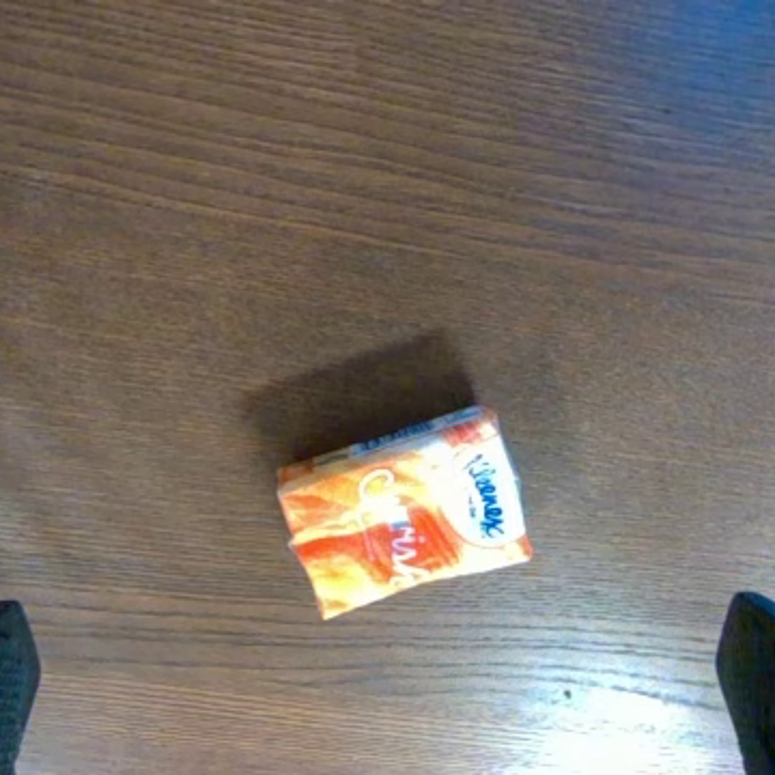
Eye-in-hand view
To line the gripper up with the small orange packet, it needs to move 0.7cm right.
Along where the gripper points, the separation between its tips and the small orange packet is 11.6cm.
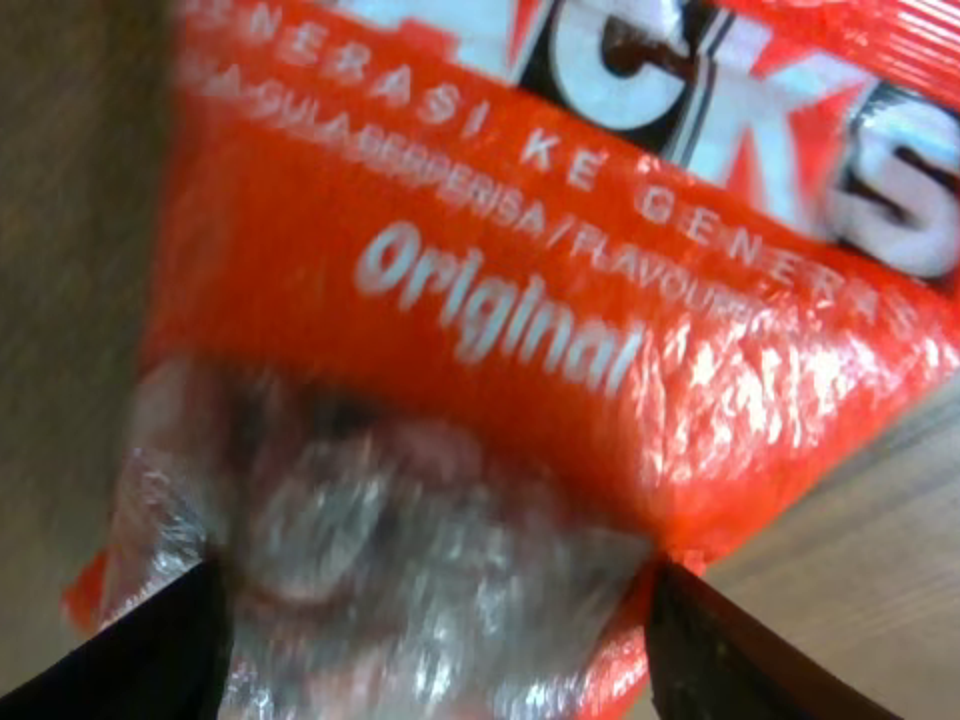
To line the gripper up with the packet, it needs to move 2.2cm right.
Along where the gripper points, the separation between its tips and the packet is 1.8cm.
